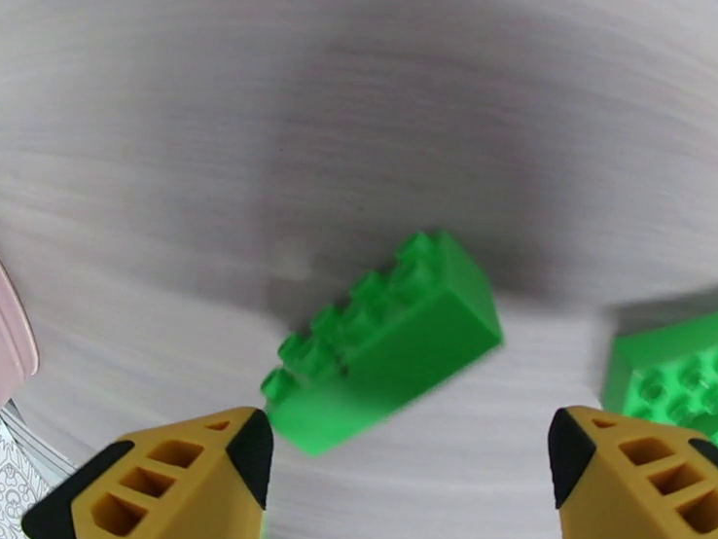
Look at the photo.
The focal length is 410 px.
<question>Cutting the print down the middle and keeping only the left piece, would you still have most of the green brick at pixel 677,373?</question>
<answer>No.</answer>
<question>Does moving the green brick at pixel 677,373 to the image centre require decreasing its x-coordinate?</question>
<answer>Yes.</answer>
